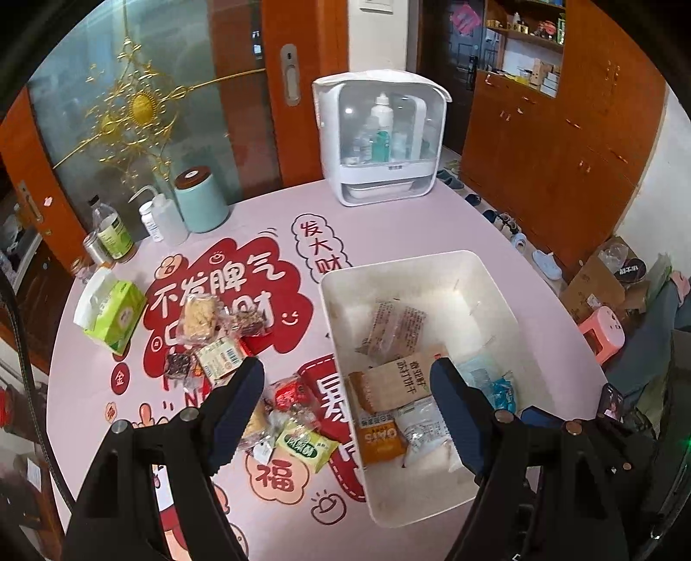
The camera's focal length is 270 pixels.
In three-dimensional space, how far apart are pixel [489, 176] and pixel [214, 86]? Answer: around 2040 millimeters
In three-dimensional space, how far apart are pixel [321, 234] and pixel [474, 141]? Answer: around 1975 millimeters
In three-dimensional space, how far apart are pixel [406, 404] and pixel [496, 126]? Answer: around 2095 millimeters
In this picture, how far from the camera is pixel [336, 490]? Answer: around 263 millimeters
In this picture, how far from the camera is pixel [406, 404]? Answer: around 295 millimeters
